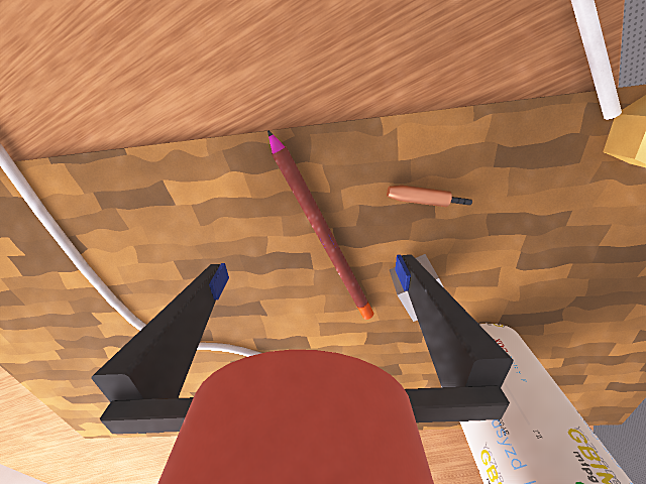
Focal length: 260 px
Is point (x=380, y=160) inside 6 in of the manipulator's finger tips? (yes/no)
Yes
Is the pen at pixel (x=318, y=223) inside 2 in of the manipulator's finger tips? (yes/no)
Yes
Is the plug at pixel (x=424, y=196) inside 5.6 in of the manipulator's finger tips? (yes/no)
Yes
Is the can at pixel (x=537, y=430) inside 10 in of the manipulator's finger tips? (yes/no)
Yes
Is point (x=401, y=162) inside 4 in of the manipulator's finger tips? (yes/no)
Yes
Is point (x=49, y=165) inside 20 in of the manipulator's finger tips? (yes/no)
Yes
